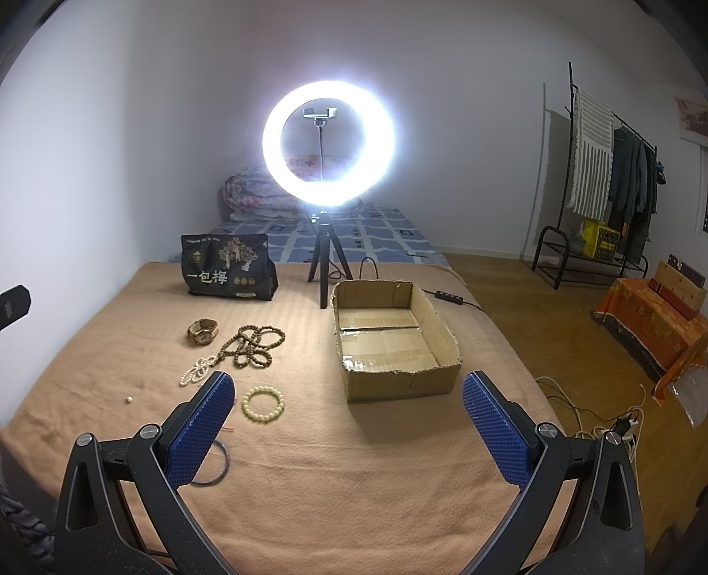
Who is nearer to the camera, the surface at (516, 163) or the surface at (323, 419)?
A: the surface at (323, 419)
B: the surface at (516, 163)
A
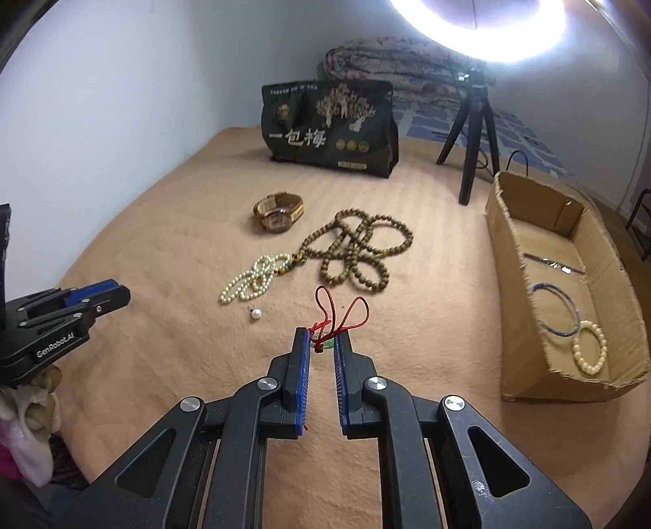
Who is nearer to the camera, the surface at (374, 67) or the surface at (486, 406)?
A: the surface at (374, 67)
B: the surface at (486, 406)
B
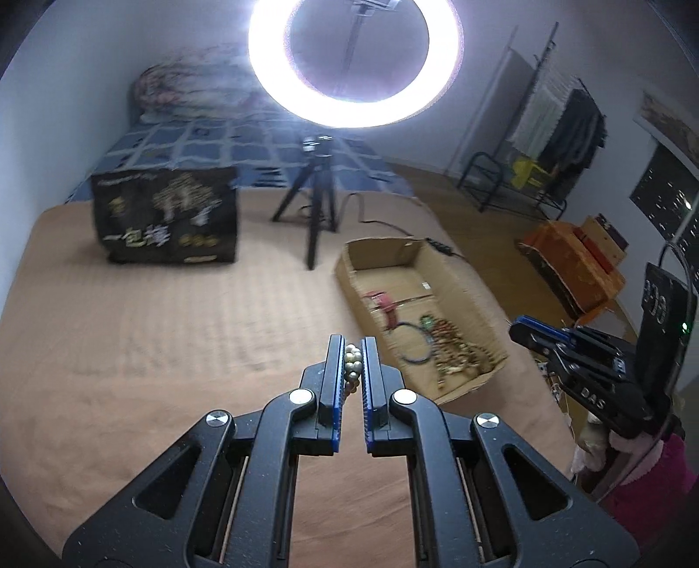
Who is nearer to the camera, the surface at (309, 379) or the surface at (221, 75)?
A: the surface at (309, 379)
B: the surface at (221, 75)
A
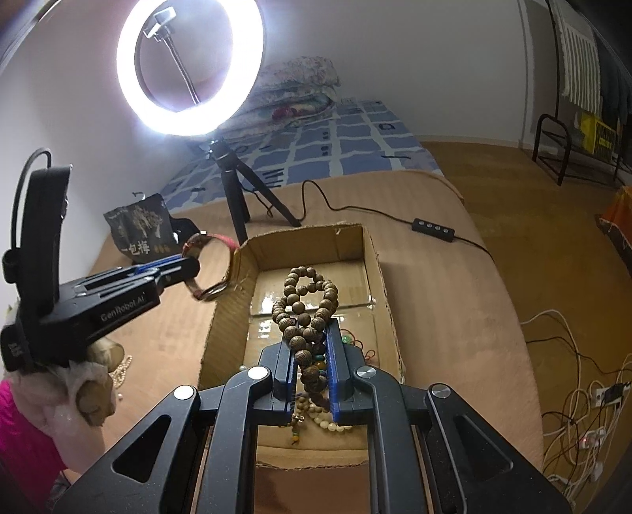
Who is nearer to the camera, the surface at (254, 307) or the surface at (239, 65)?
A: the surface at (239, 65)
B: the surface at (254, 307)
A
